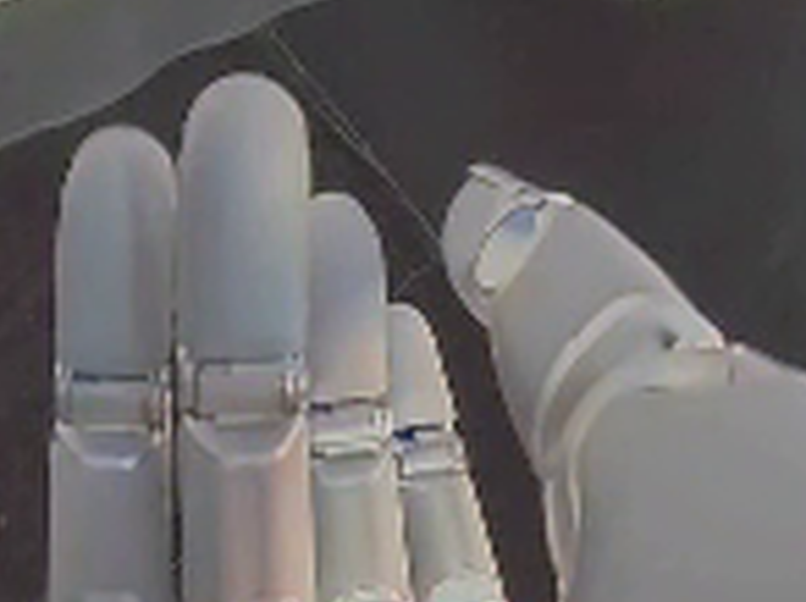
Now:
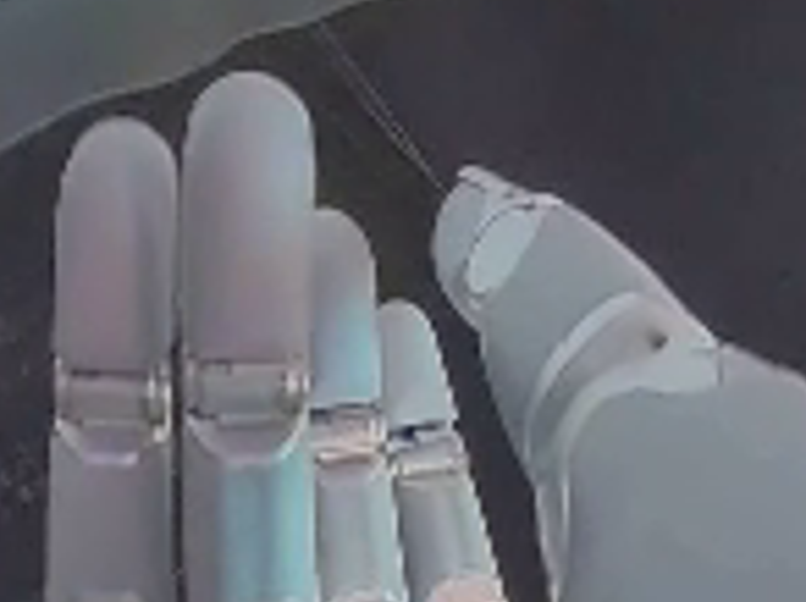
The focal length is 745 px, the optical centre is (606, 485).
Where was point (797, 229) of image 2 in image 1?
[759, 203]
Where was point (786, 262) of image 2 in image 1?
[750, 238]
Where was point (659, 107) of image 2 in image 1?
[614, 90]
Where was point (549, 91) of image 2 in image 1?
[502, 81]
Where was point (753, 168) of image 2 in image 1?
[712, 145]
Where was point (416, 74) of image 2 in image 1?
[368, 73]
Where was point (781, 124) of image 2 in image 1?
[738, 98]
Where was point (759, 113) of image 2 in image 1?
[715, 89]
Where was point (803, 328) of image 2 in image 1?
[769, 303]
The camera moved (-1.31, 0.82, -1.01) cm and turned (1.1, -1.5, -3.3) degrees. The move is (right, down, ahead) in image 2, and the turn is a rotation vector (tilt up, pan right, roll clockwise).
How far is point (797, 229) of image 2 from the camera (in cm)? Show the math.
In image 1: (759, 203)
Lens distortion: too large to triangulate
Depth ≈ 100.5 cm
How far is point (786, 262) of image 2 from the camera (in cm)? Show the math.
In image 1: (750, 238)
Lens distortion: too large to triangulate
Depth ≈ 102.2 cm
